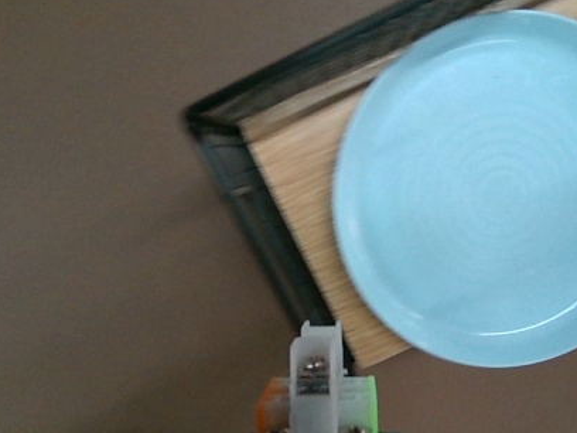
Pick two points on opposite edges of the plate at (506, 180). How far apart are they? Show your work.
Physical size: about 18.6 cm
Opposite edges: (506, 13), (506, 365)
Apparent size = 365 - 13 = 352 px
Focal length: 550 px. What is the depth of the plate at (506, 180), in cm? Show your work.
Distance from the camera = focal length * physical size / apparent size = 550 * 18.6 / 352 = 29.1 cm
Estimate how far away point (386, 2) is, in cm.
42.3
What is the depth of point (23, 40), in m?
0.405
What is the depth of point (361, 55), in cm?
25.1
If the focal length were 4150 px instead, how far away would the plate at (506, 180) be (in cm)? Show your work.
Distance from the camera = focal length * physical size / apparent size = 4150 * 18.6 / 352 = 219.3 cm
